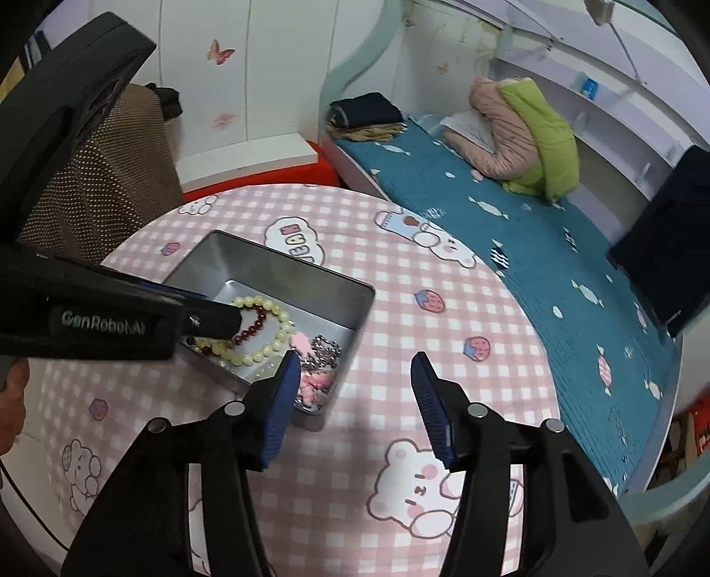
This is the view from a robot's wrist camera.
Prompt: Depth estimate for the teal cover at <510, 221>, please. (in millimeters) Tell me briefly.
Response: It's about 879 mm away.

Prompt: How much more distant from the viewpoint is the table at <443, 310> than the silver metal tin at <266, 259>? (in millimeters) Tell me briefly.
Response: by 56 mm

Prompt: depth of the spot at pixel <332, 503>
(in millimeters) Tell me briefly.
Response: It's roughly 146 mm from the lens.

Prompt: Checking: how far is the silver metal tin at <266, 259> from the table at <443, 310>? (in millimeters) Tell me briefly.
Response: Roughly 169 mm in a straight line.

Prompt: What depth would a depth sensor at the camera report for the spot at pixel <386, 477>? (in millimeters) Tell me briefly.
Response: Maybe 162 mm.

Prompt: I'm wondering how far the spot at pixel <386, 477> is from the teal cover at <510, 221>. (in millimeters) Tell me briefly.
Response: ~986 mm

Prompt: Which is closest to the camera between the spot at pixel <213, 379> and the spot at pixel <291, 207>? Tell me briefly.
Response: The spot at pixel <213, 379> is nearer.

